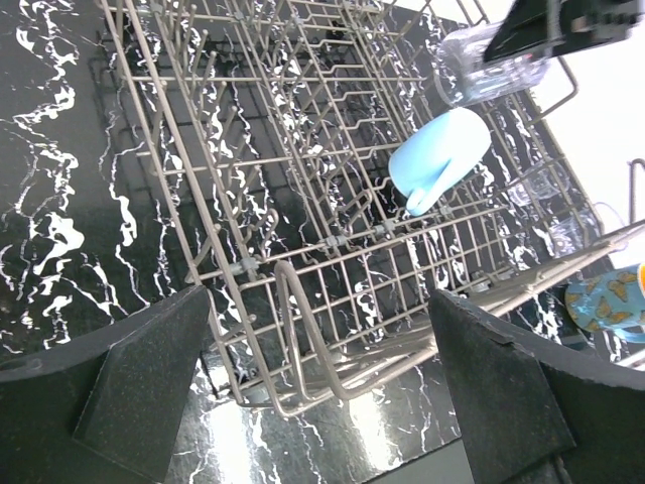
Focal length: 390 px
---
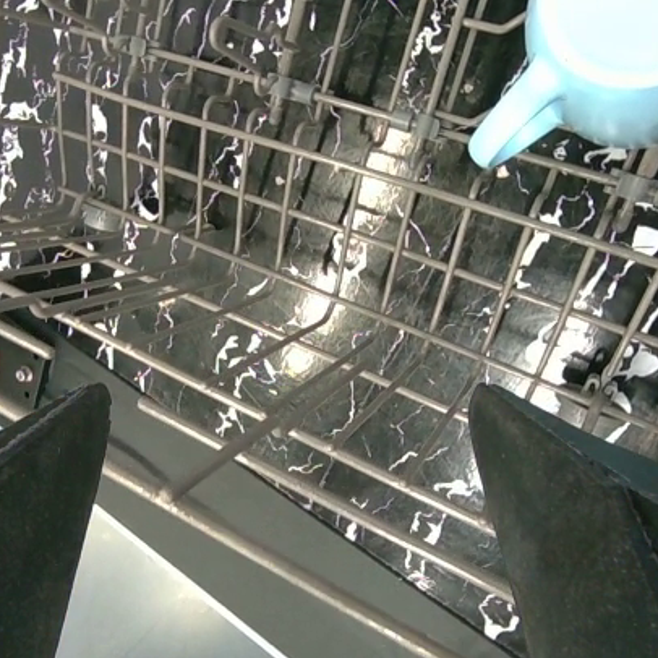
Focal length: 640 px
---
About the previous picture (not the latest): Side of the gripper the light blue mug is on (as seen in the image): right
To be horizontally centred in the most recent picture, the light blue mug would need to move left.
